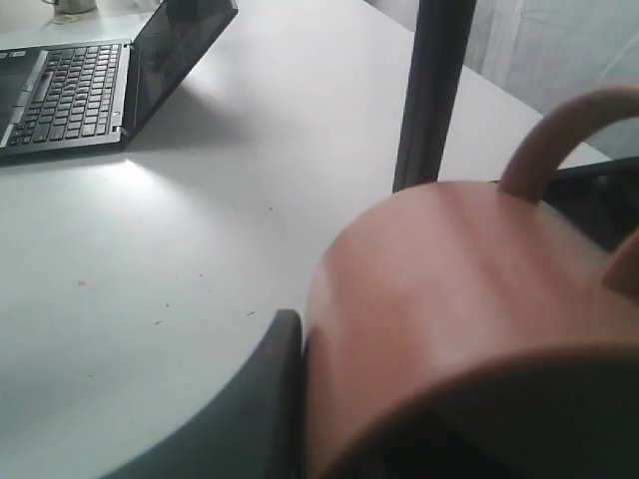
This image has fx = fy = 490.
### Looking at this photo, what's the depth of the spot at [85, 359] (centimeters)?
38.1

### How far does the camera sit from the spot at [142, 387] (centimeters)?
36.4

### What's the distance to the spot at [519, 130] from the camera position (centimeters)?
62.8

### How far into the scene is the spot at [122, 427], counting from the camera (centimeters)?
34.2

